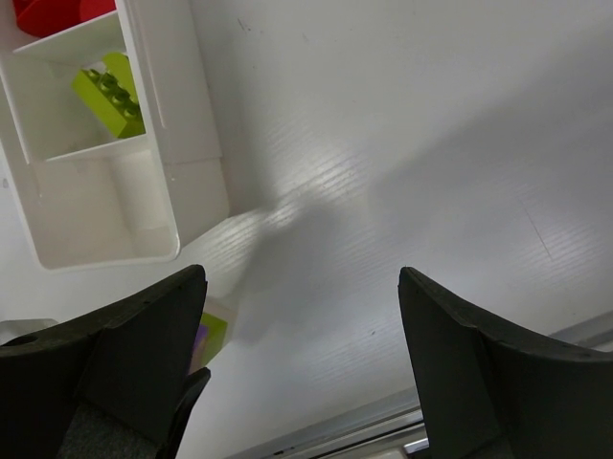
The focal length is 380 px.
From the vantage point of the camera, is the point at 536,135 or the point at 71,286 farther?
the point at 71,286

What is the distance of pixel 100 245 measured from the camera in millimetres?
342

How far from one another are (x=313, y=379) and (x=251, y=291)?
0.336 ft

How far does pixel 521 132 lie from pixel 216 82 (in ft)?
0.797

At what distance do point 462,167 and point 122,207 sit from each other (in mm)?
317

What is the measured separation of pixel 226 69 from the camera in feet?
1.032

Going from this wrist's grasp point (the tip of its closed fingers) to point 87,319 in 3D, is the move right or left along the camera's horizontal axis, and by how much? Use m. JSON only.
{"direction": "left", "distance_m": 0.050}

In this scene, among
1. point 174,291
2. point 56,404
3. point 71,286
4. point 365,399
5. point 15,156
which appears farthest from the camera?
point 71,286

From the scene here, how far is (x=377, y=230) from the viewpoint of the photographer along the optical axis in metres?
0.308

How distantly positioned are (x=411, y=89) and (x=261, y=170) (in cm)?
13.7

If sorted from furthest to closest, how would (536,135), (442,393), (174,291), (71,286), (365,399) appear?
(71,286) > (365,399) > (536,135) > (174,291) > (442,393)

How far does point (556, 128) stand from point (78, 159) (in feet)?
1.250

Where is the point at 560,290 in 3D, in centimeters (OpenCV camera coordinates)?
(18.5, 4.8, 27.9)

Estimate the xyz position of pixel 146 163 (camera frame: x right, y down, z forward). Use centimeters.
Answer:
(-16.0, -6.0, 35.3)

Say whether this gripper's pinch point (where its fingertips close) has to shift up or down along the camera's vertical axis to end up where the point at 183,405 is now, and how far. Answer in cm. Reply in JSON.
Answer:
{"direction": "down", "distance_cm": 10.9}

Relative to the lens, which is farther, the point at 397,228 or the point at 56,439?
the point at 397,228

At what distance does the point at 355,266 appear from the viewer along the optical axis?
1.049 feet

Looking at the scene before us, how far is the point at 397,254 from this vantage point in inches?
12.11

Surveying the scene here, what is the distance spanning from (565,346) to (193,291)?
0.113 meters

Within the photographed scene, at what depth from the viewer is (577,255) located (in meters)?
0.271

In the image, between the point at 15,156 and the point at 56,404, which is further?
the point at 15,156

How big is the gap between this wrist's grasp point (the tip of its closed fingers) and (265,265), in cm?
19.9

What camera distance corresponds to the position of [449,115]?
0.275 metres

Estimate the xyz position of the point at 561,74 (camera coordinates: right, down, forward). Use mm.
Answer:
(167, -103, 251)

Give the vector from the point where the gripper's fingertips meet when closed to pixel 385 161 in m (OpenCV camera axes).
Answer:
(0.061, -0.071, 0.146)

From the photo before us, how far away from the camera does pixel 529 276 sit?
284 mm

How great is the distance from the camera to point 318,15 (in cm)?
28.5
